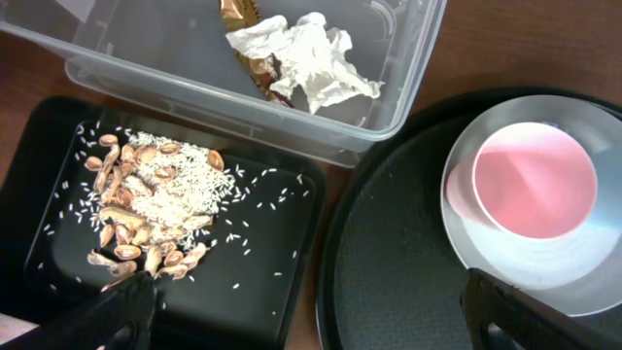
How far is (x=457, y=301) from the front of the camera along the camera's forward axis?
0.276 meters

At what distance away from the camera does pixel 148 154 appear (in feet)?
0.996

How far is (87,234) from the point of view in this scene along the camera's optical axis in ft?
0.966

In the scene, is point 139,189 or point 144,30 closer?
point 139,189

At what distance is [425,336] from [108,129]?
355mm

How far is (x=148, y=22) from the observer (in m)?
0.327

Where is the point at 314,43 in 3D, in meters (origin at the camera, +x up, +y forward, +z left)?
(0.113, 0.269, -0.002)

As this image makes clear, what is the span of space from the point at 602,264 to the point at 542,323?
29.6 centimetres

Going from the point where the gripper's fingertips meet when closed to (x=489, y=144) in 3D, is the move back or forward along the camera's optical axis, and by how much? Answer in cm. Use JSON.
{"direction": "forward", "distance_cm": 13.0}

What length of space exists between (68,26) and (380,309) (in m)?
0.383

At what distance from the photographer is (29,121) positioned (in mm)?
281

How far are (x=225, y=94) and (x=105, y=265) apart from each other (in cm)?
20.8

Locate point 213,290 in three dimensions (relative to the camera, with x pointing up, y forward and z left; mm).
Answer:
(-103, 284, 89)

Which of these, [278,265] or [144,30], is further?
[144,30]

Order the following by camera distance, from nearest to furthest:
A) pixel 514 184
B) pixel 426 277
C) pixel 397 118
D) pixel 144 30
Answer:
pixel 397 118
pixel 514 184
pixel 426 277
pixel 144 30

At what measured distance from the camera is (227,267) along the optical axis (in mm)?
287

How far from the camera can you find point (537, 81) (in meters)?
0.306

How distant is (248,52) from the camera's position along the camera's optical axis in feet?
0.923

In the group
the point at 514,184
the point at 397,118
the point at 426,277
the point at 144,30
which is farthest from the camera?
the point at 144,30

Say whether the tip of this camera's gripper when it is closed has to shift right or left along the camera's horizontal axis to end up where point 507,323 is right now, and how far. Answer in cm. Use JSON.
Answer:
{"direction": "right", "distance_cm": 4.8}

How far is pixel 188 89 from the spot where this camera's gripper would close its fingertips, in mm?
178

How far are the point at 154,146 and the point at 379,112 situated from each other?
220 mm

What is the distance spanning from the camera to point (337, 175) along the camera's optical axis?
0.297m

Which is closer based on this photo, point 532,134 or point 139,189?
point 532,134

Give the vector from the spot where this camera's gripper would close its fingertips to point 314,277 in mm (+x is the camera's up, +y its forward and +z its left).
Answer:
(-57, 185, -3)

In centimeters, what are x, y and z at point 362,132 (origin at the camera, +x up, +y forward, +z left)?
(2.7, 19.9, -3.1)

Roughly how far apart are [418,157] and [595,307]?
18.5 centimetres
